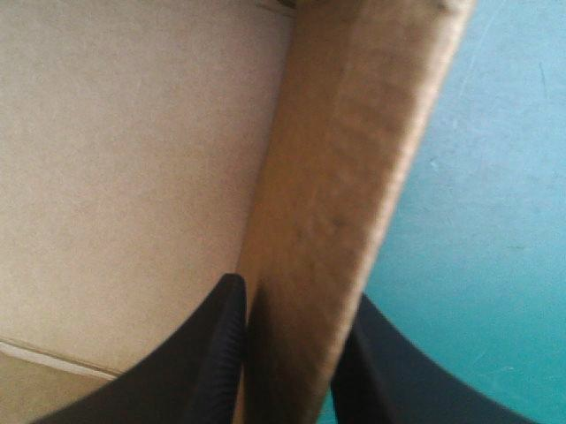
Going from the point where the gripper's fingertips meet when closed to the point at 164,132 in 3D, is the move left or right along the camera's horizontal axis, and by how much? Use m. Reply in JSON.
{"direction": "left", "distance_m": 0.046}

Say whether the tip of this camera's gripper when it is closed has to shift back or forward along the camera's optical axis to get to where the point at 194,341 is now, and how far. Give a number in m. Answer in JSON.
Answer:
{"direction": "back", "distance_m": 0.039}

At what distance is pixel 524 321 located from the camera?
180 millimetres

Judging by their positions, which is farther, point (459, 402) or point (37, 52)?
point (37, 52)

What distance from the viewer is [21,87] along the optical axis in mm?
166

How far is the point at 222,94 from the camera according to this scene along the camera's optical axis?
16.2cm

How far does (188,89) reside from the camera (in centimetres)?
16.3

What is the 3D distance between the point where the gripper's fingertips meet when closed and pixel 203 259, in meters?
0.068

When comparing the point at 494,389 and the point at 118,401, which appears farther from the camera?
the point at 494,389

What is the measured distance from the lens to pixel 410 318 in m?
0.184

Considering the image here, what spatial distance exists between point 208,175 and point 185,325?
3.49 inches

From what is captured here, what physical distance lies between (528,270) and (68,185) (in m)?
0.186

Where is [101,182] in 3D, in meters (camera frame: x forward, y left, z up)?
(0.175, 0.072, 0.004)

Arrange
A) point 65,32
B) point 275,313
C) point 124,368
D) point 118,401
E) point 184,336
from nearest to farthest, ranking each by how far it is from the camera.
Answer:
1. point 118,401
2. point 184,336
3. point 275,313
4. point 65,32
5. point 124,368

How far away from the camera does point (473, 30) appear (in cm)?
15.3

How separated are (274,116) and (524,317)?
131 mm

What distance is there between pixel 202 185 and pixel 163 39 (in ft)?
0.183

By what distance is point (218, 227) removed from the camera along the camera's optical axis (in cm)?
17.7

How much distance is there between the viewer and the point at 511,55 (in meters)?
0.155

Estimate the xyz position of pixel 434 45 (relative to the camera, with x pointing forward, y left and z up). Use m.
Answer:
(0.067, -0.023, 0.022)

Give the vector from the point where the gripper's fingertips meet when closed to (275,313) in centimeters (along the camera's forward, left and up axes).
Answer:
(-1.7, 0.3, 0.3)

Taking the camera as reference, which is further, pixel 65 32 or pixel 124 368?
pixel 124 368

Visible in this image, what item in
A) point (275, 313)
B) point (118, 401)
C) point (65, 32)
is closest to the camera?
point (118, 401)

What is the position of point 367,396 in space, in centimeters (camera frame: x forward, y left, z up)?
(7.4, -1.4, -3.5)

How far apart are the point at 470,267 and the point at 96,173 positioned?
0.153 meters

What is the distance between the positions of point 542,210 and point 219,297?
0.133m

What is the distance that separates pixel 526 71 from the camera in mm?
156
